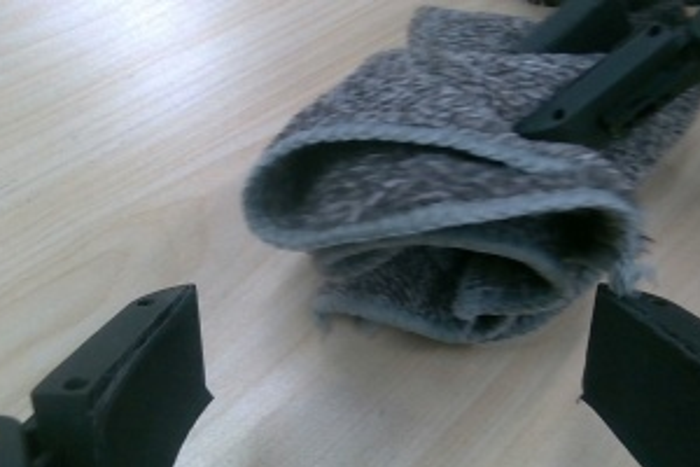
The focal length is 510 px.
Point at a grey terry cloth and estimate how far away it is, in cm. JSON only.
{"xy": [367, 206], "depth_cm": 10.7}
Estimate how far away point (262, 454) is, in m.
0.14
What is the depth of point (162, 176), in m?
0.18
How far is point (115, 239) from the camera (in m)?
0.17
